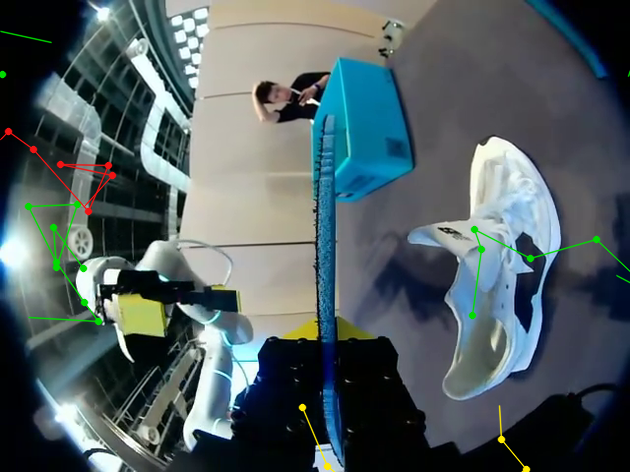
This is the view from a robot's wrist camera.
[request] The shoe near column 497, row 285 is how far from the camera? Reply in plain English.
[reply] As far as I can tell, the shoe near column 497, row 285 is 0.127 m from the camera.
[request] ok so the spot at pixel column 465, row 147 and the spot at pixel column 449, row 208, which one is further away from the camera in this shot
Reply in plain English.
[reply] Comparing the spot at pixel column 449, row 208 and the spot at pixel column 465, row 147, the more distant object is the spot at pixel column 449, row 208.
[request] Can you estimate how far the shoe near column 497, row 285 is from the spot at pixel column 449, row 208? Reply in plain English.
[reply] The spot at pixel column 449, row 208 and the shoe near column 497, row 285 sit about 0.203 m from each other.
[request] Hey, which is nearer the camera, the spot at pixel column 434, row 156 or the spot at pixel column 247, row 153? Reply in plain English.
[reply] Comparing the spot at pixel column 434, row 156 and the spot at pixel column 247, row 153, the smaller distance from the camera belongs to the spot at pixel column 434, row 156.
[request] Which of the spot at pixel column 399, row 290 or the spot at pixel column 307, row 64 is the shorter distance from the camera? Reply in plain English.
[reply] Between the spot at pixel column 399, row 290 and the spot at pixel column 307, row 64, the lens is nearest to the spot at pixel column 399, row 290.
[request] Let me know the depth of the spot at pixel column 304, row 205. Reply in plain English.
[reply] Along the camera's viewing axis, the spot at pixel column 304, row 205 is 1.730 m out.
